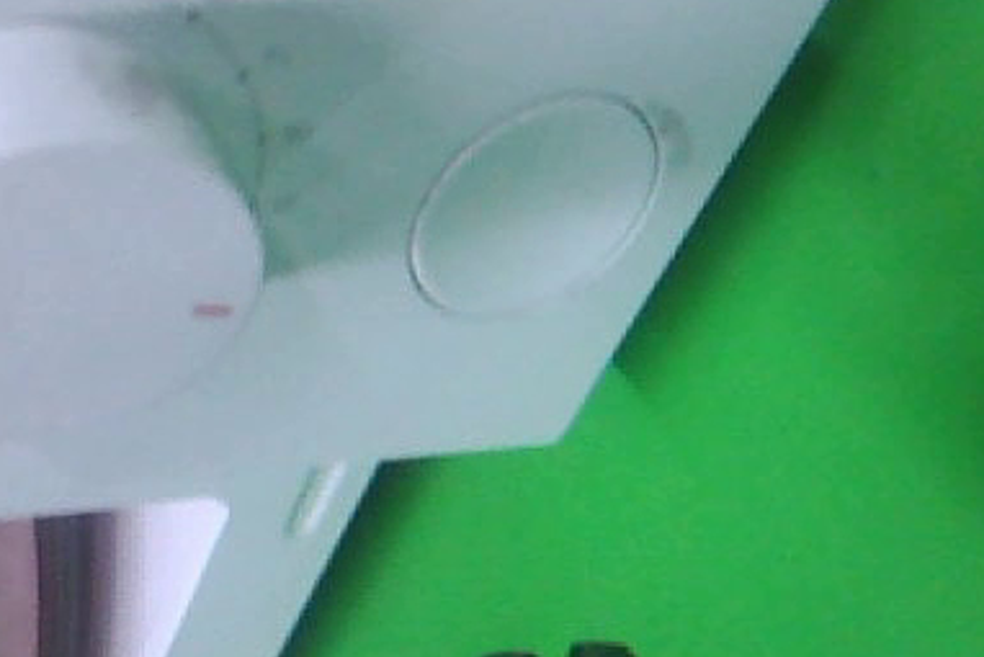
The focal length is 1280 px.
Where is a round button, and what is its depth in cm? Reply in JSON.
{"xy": [529, 207], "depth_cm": 14.9}
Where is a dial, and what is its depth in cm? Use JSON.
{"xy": [21, 212], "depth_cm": 10.1}
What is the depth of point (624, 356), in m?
0.208
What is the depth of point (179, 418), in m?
0.149
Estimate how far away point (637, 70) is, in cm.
14.2
